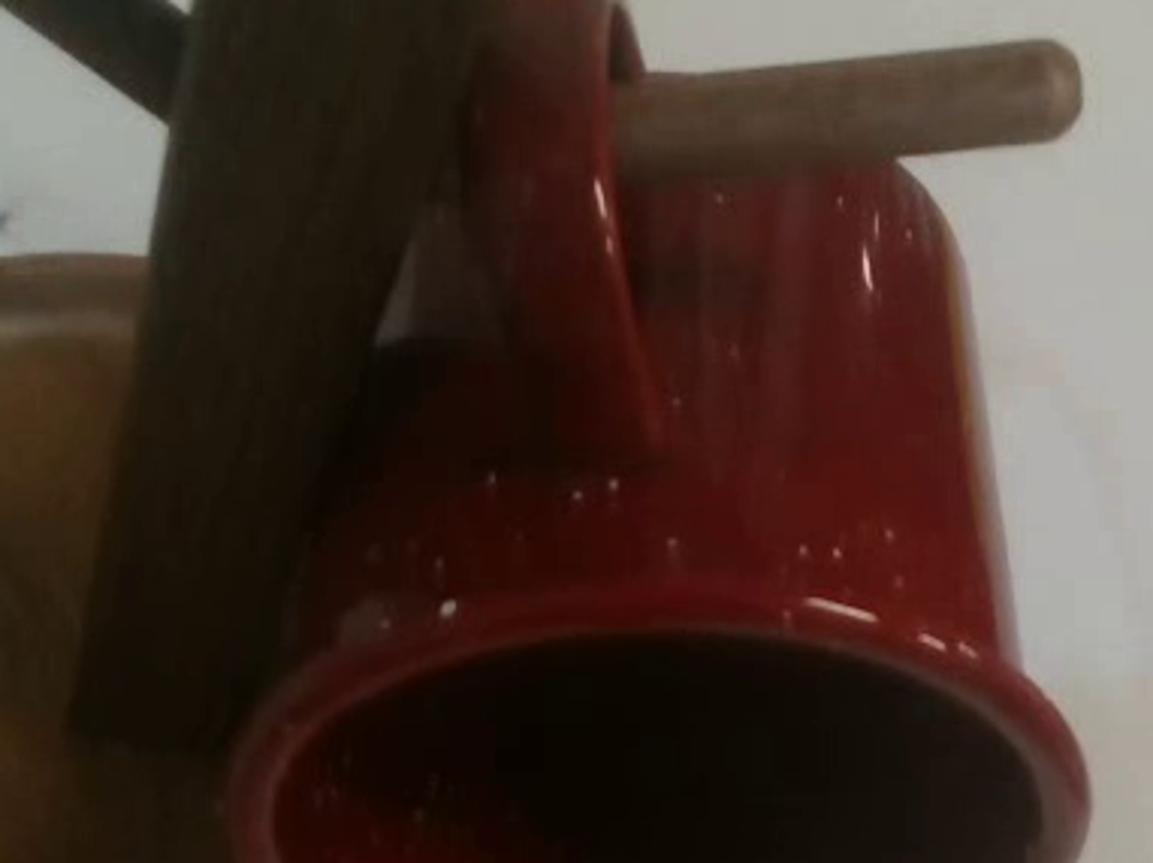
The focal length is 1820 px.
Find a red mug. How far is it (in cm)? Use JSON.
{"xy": [659, 683], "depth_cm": 27.1}
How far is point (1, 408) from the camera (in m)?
0.284
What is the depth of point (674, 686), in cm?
27.1
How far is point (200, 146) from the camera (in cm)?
16.8
